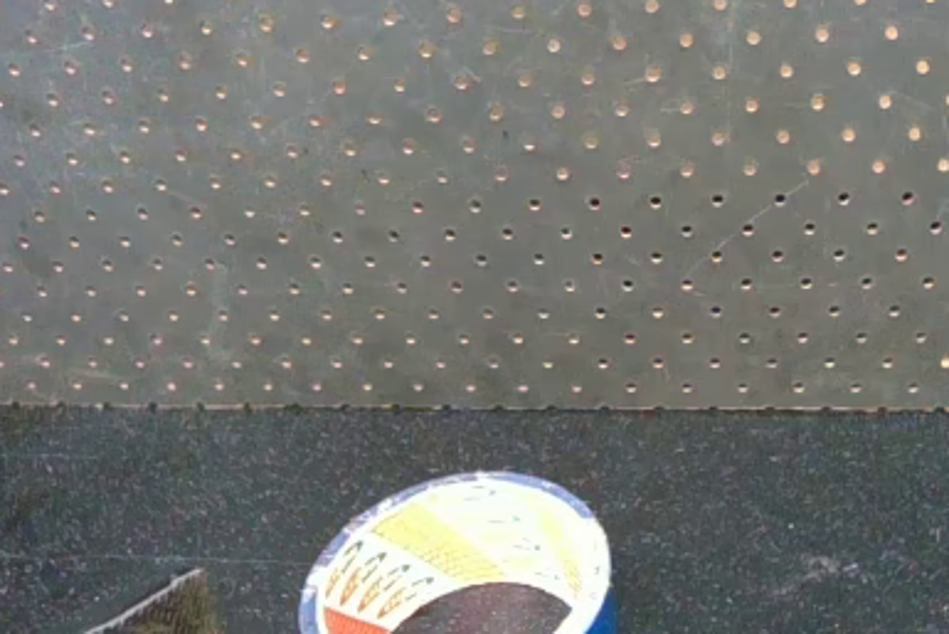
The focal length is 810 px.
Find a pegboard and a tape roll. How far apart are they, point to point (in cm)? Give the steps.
Pegboard: pixel (817, 141), depth ~ 31.8 cm
Tape roll: pixel (457, 598), depth ~ 29.6 cm
Offset in the image plane ~ 22.1 cm
Depth offset = 31.8 - 29.6 = 2.2 cm
Total distance = sqrt(offset in the image plane**2 + depth offset**2) = sqrt(22.1**2 + 2.2**2) = 22.2 cm
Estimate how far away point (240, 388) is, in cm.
40.2
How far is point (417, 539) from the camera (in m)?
0.280
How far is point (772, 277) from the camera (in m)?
0.347
